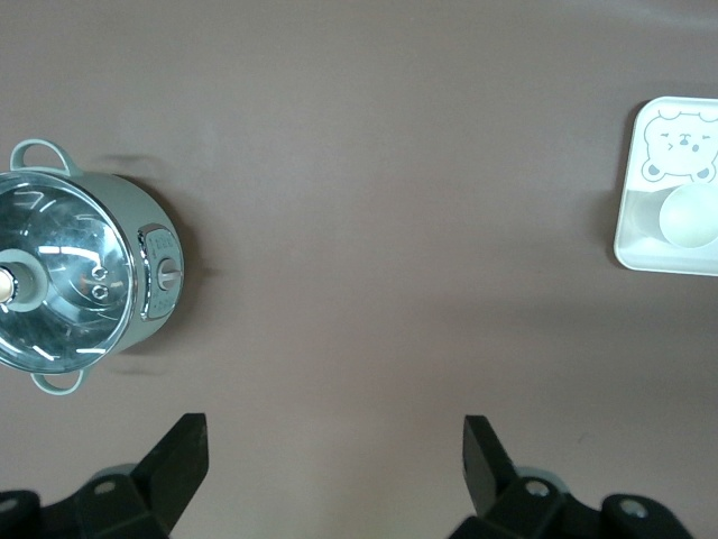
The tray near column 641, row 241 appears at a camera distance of 57 centimeters.
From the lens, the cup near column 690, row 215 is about 49 centimeters away.
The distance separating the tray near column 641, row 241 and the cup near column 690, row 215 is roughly 9 centimeters.
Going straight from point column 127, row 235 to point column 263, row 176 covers 19 centimeters.
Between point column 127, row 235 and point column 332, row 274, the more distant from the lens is point column 332, row 274.
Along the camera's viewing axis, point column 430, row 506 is 67 centimeters out.
